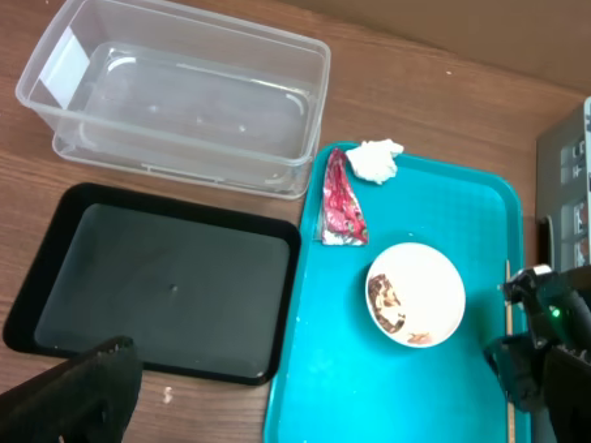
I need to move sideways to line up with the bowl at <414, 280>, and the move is 8.6 centimetres to the right.
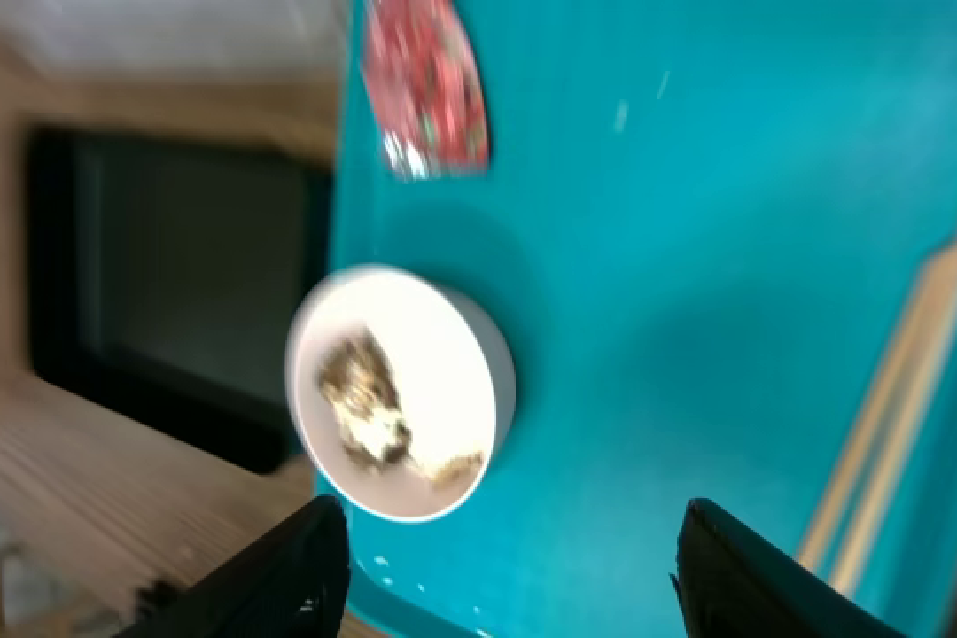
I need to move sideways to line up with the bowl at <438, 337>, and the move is 3.7 centimetres to the left.
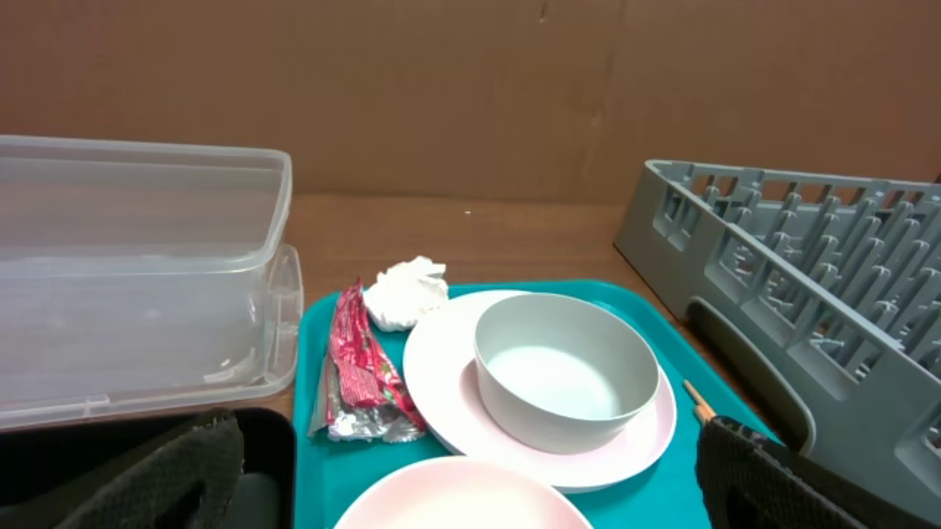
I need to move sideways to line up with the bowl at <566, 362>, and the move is 7.2 centimetres to the right.
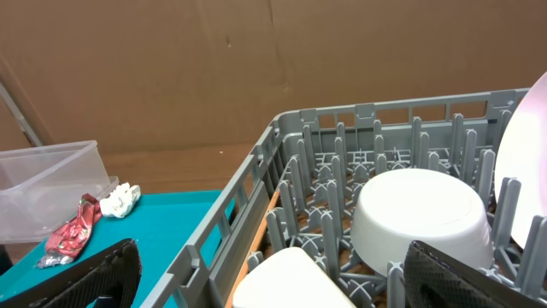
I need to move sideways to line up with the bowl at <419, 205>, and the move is 12.1 centimetres to the right.
